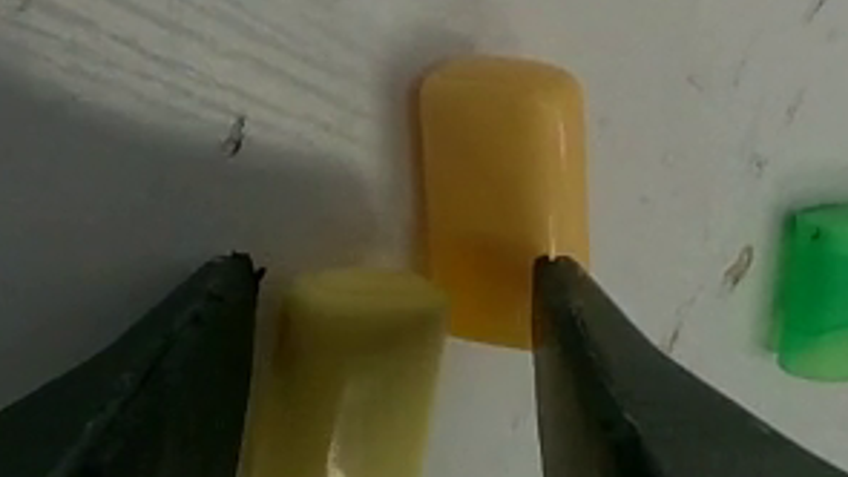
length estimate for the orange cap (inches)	1.6
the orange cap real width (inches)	1.0
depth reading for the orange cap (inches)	6.1
